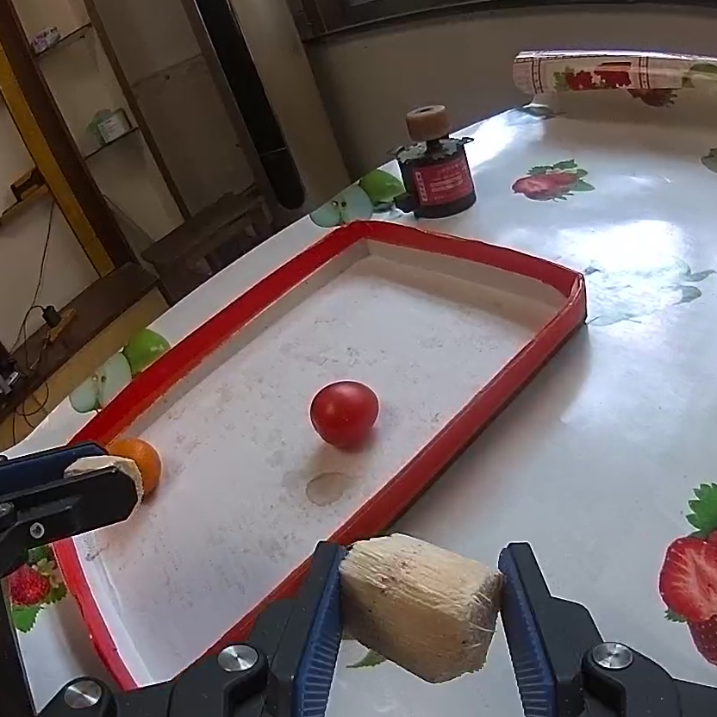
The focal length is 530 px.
Relative to the larger beige chunk at x=417, y=602, how far left/right, up/down and forward/back is the red tomato at x=341, y=408, using the camera's directions? 3.7 cm left, then 4.3 cm up, then 15.0 cm forward
Quick check: is the red tomato at x=341, y=408 more than 2 cm wide? True or false? true
